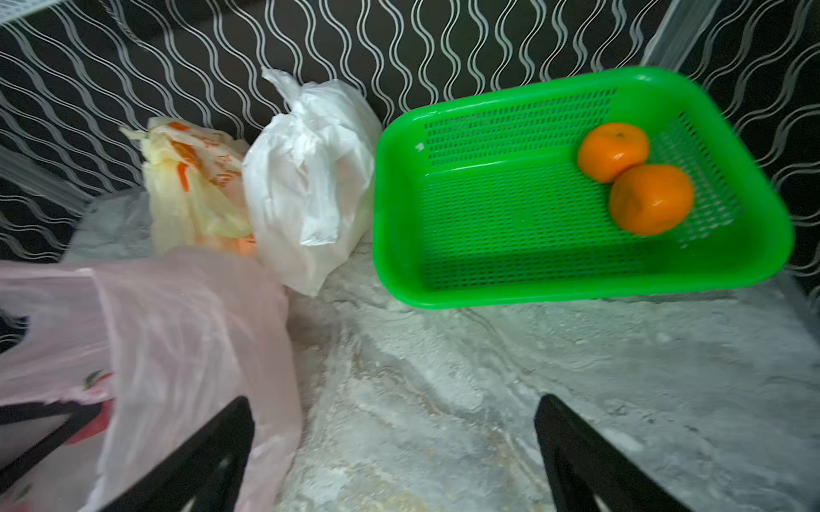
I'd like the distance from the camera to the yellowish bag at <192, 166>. approx. 35.4 centimeters
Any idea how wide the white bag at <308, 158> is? approx. 14.8 centimeters
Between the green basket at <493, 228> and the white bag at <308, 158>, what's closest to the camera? the white bag
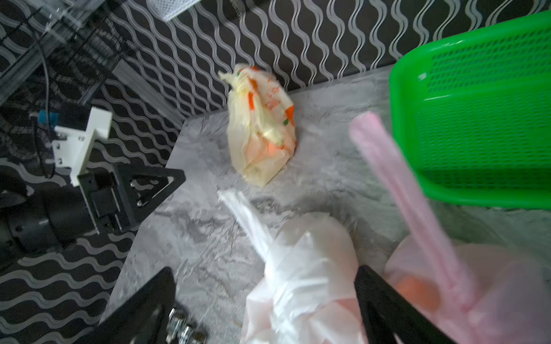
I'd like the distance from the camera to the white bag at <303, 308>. approx. 20.3 centimeters
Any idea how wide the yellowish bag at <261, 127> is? approx. 14.3 centimeters
